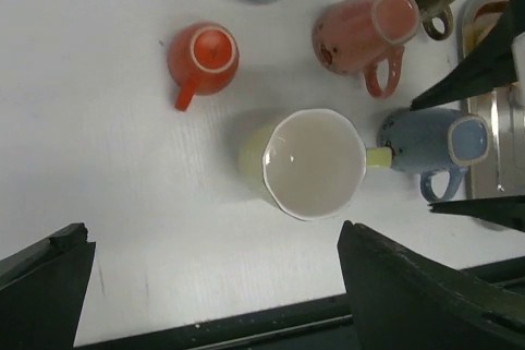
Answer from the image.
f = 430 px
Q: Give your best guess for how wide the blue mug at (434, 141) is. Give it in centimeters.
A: 8.4 cm.
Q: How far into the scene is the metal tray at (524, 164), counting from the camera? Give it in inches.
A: 18.9 in.
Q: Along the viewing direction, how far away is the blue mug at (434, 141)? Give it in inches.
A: 14.8 in.
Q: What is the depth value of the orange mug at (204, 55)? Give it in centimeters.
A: 34.7 cm.
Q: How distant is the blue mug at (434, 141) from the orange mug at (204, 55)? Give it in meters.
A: 0.214 m.
